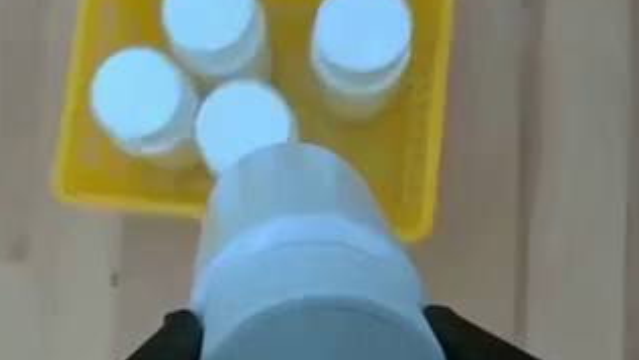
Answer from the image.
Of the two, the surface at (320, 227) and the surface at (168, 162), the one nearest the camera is the surface at (320, 227).
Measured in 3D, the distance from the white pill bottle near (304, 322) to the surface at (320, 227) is 22 millimetres.
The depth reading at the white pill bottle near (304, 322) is 87 millimetres.
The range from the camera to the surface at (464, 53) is 326 millimetres.
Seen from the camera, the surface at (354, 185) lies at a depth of 141 millimetres.
